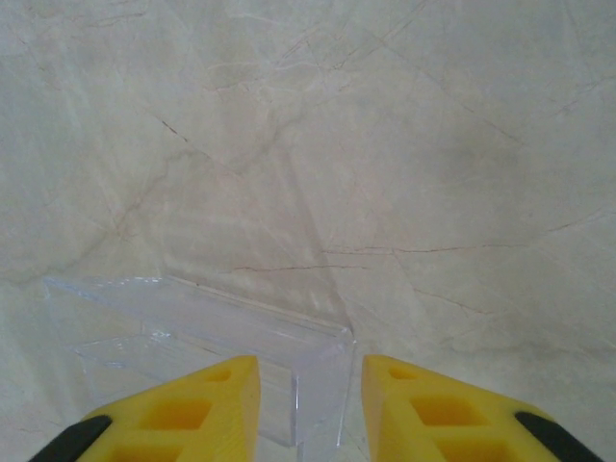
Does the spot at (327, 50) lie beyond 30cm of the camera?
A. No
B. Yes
A
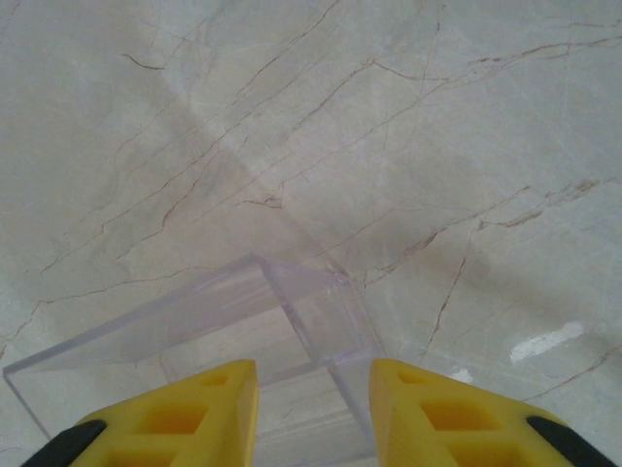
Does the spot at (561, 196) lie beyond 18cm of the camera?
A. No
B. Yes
A
